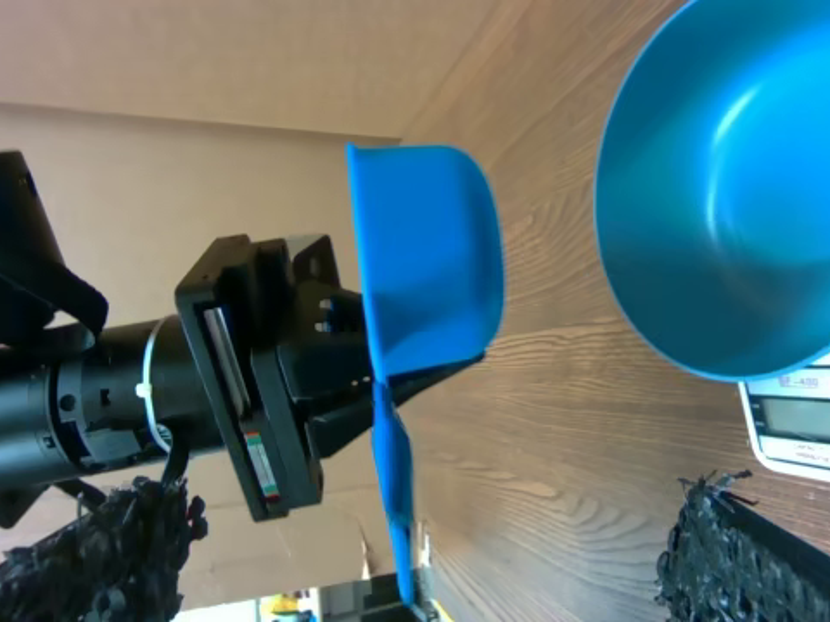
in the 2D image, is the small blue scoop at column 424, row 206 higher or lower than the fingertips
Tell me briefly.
In the 2D image, the small blue scoop at column 424, row 206 appears higher than the fingertips.
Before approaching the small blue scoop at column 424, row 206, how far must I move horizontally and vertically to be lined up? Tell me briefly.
That's 0.4 centimeters left and 2.7 centimeters up.
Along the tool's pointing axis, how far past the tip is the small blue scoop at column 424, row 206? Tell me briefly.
10.0 centimeters from the fingertips.
